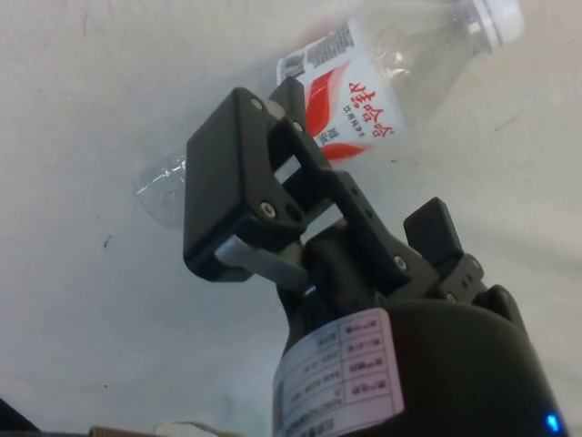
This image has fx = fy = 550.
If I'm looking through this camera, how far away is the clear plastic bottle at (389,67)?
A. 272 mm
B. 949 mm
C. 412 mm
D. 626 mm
A
